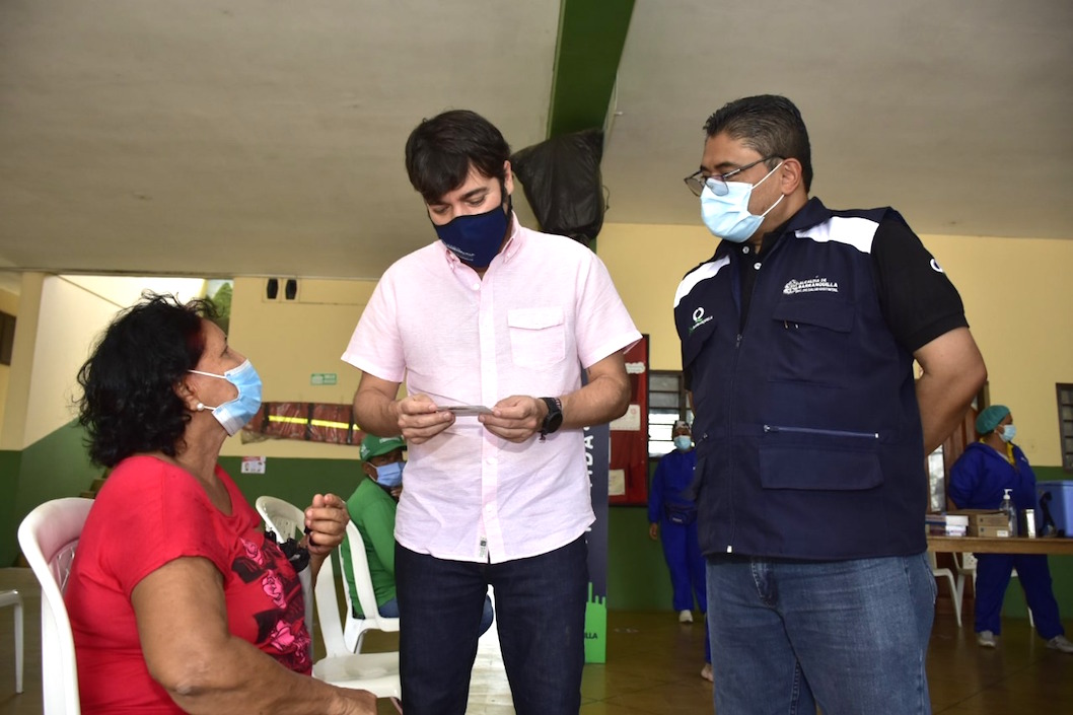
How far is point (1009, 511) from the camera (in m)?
5.543
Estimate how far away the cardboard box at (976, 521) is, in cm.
500.8
